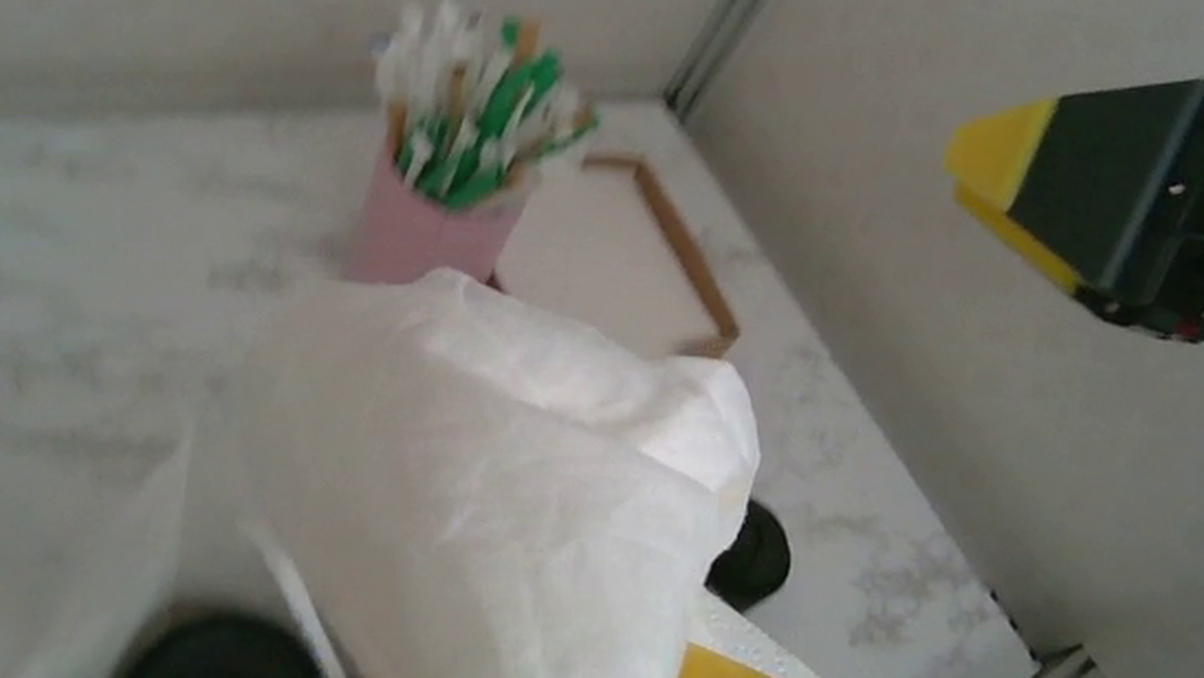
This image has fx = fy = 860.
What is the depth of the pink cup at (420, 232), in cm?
60.0
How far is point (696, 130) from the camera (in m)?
1.04
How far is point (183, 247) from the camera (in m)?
0.64
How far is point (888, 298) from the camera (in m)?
0.88
